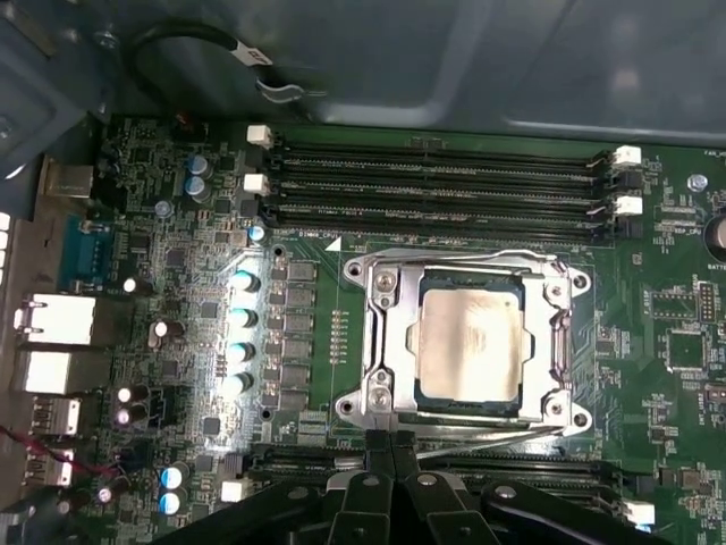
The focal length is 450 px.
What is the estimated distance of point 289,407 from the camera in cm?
17.7

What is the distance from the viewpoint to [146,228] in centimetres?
18.8

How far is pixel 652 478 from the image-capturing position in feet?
0.527

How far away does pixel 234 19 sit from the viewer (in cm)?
13.9

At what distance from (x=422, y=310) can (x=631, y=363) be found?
9.0cm

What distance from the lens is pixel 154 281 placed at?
0.610ft

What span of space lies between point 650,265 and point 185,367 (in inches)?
7.80

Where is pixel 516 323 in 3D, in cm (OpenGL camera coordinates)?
(6.2, -1.8, -17.7)

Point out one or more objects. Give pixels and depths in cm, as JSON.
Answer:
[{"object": "cpu cover", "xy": [386, 342], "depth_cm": 17.8}]

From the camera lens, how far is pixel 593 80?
156 mm

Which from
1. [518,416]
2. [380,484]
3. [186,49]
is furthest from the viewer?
[518,416]

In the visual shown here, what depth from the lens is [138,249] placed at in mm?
187

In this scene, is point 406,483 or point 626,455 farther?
point 626,455

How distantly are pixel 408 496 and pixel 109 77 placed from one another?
0.163m

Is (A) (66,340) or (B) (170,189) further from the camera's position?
(B) (170,189)

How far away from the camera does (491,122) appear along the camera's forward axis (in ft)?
0.618

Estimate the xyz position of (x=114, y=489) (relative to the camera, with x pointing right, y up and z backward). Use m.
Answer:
(-0.093, -0.080, -0.167)

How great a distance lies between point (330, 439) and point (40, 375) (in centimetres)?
10.6
